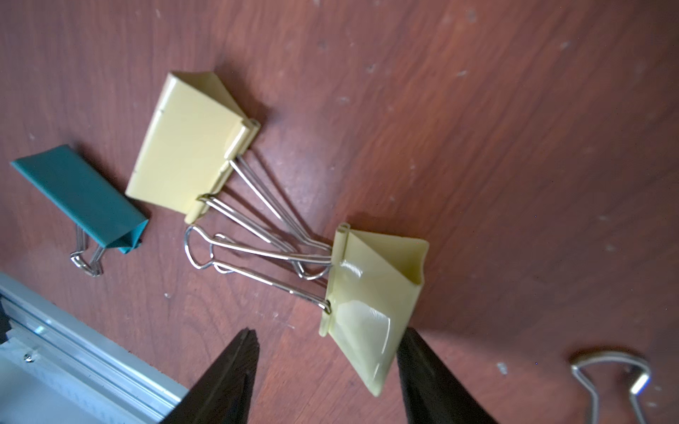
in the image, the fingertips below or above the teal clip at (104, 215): below
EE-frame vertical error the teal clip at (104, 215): 3.7 centimeters up
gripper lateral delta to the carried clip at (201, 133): 4.2 centimeters left
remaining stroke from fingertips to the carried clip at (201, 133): 1.7 centimeters
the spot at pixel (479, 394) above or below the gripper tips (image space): below
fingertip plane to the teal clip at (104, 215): 3.2 centimeters
